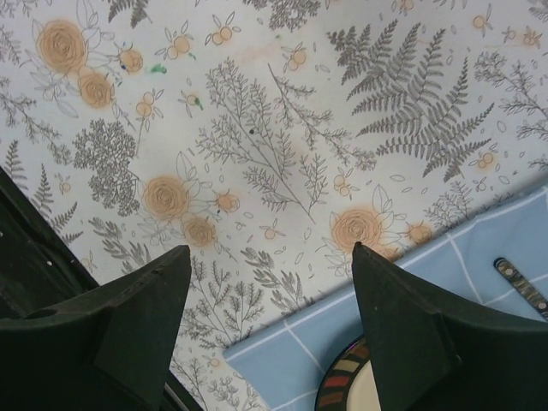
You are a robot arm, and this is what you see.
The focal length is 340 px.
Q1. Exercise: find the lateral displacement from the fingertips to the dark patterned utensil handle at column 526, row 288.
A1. right by 22.5 cm

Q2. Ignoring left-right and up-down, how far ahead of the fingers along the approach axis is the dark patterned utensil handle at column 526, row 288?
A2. about 5.5 cm

